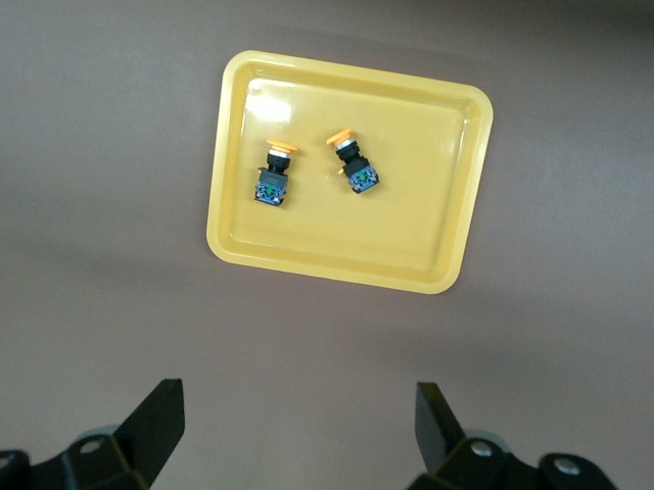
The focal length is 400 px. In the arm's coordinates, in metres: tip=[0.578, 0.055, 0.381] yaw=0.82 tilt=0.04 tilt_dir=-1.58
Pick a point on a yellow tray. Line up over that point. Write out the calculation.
Yellow tray: pixel (395, 235)
Going straight down, the gripper lands at: (328, 249)
Error right in the image ≈ 0.093 m
Error up in the image ≈ 0.019 m
Image right, in the arm's axes = (cos(yaw), sin(yaw)) = (cos(0.82), sin(0.82)) = (0.682, 0.731)
Image up, in the arm's axes = (-sin(yaw), cos(yaw)) = (-0.731, 0.682)
Move = error right × image right + error up × image up = 0.093 × (0.682, 0.731) + 0.019 × (-0.731, 0.682) = (0.050, 0.081) m
Target = tip + move = (0.578, 0.055) + (0.050, 0.081) = (0.628, 0.136) m
Length of the move = √(0.050² + 0.081²) = 0.095 m
Lined up to begin with (within 0.02 m)? 0.095 ≥ 0.02, so no
